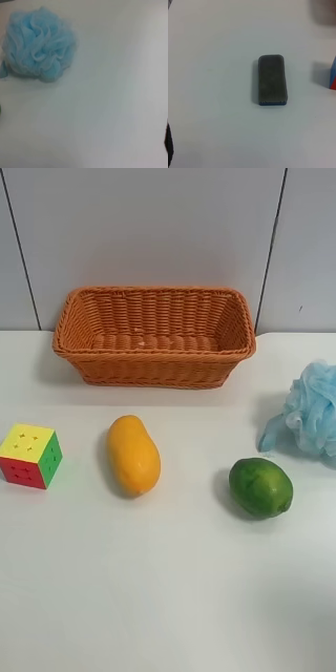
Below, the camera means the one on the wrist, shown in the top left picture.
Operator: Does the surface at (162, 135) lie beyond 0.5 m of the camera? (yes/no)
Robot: No.
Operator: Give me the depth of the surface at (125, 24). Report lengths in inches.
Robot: Looks like 17.3 in.
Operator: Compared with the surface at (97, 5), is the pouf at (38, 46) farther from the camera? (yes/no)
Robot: No.
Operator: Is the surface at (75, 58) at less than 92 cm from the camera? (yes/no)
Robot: Yes.
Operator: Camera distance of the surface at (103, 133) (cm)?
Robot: It's 30.8 cm away.
